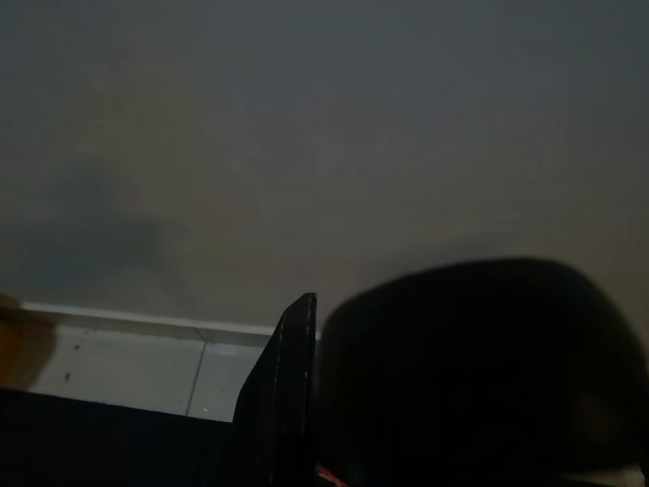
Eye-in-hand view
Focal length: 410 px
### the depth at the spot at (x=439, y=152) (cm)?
36 cm

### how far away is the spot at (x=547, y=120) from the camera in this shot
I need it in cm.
33 cm

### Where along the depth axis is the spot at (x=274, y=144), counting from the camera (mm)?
375 mm

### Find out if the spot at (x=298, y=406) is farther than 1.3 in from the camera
Yes

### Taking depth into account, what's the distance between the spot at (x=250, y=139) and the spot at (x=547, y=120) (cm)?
25 cm

